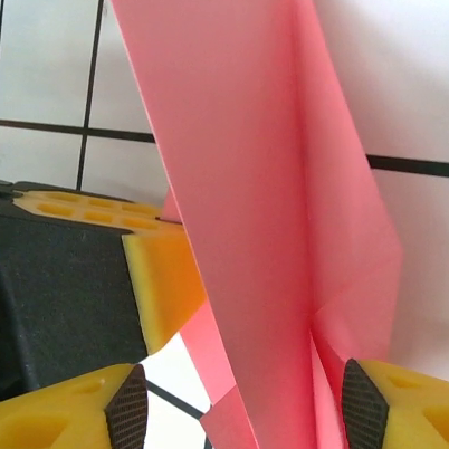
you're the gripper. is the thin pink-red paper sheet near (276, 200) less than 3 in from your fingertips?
yes
